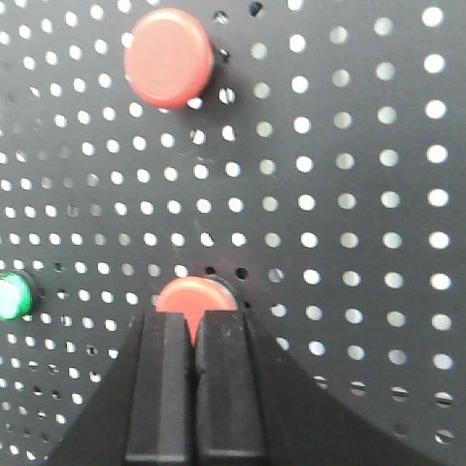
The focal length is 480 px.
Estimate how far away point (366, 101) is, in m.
0.182
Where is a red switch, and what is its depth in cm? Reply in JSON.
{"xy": [168, 58], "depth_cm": 17.4}
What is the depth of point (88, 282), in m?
0.261
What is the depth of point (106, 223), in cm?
24.8
